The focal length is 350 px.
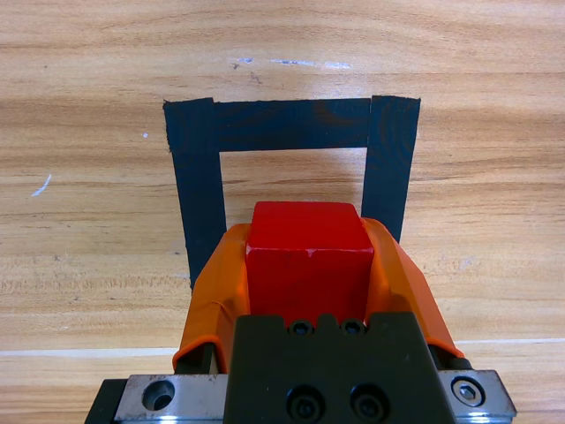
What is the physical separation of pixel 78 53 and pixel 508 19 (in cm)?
16.1

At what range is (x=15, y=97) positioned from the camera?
136mm

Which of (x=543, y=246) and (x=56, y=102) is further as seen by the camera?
(x=543, y=246)

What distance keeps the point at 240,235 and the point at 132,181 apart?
6.0 centimetres

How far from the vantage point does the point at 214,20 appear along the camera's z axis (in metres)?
0.126

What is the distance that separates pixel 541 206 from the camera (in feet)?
0.521

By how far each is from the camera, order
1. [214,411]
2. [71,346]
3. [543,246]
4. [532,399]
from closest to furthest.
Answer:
[214,411] → [543,246] → [71,346] → [532,399]

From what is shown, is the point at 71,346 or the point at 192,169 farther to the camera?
the point at 71,346

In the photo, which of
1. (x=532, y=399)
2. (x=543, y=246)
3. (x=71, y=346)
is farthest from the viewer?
(x=532, y=399)

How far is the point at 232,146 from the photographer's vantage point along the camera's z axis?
5.72 inches

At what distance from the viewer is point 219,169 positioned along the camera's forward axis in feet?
0.489

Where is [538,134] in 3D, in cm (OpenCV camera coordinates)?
(10.8, -3.4, 14.5)

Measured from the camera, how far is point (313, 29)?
0.418 feet

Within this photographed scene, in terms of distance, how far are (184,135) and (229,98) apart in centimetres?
2.5

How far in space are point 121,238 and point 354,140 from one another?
11.5 cm

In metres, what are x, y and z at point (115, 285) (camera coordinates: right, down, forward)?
(-0.084, 0.036, 0.173)

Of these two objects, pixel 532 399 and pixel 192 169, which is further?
pixel 532 399

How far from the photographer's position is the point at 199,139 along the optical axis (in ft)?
0.471

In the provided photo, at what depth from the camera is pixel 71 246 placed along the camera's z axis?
164 mm

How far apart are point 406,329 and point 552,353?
0.608ft

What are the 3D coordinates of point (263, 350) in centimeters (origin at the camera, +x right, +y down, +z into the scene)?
(-0.4, 2.8, 7.2)

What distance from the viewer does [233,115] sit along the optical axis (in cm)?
14.0

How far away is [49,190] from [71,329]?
0.080 meters
